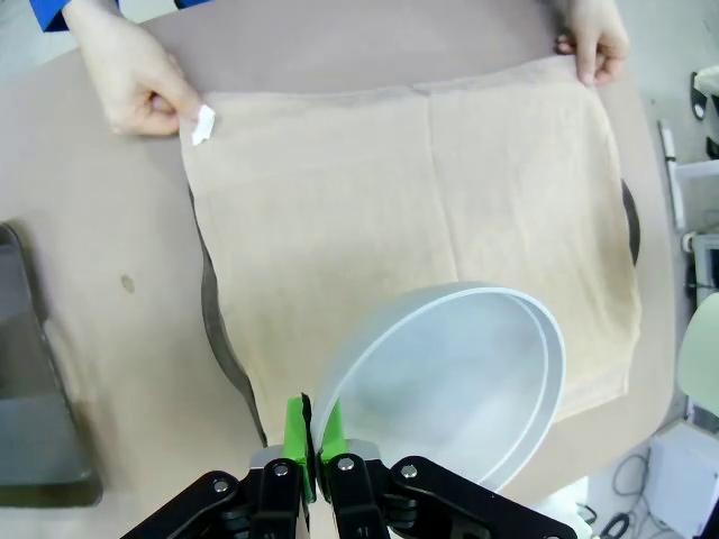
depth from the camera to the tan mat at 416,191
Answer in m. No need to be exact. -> ~0.33 m
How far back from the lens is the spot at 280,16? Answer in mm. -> ~314 mm
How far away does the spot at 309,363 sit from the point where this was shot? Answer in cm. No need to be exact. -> ~33 cm
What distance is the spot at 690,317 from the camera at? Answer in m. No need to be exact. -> ~1.47 m
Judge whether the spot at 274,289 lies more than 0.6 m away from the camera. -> no
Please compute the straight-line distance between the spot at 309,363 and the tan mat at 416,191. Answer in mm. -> ~169 mm
